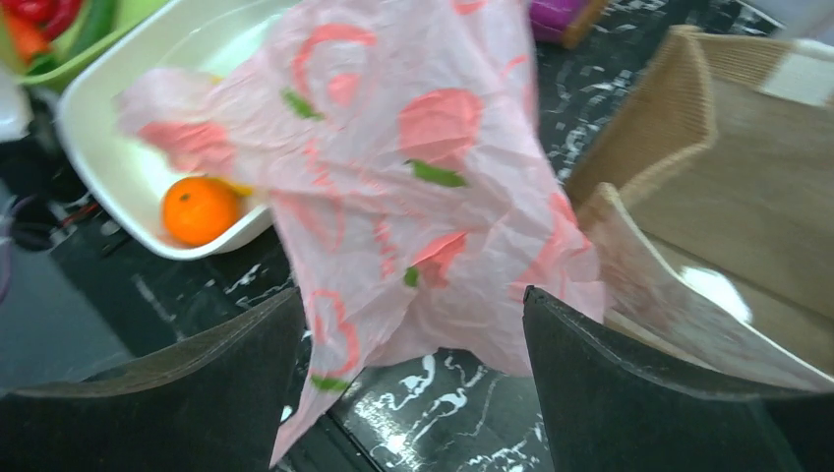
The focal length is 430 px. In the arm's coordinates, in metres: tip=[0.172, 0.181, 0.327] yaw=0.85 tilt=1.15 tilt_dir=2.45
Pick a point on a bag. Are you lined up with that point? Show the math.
Bag: at (369, 120)
Spot straight below the gripper: (430, 331)
Error right in the picture ~ -0.036 m
Error up in the picture ~ 0.138 m
Picture right, in the arm's axes = (cos(yaw), sin(yaw)) = (cos(0.85), sin(0.85)) = (0.660, 0.751)
Picture up, in the arm's axes = (-sin(yaw), cos(yaw)) = (-0.751, 0.660)
Move = error right * picture right + error up * picture up = -0.036 * (0.660, 0.751) + 0.138 * (-0.751, 0.660) = (-0.127, 0.064) m
Target = tip + move = (0.172, 0.181) + (-0.127, 0.064) = (0.045, 0.245) m
Length of the move = sqrt((-0.127)**2 + 0.064**2) = 0.142 m
Lined up (within 0.02 m)? 0.142 >= 0.02, so no
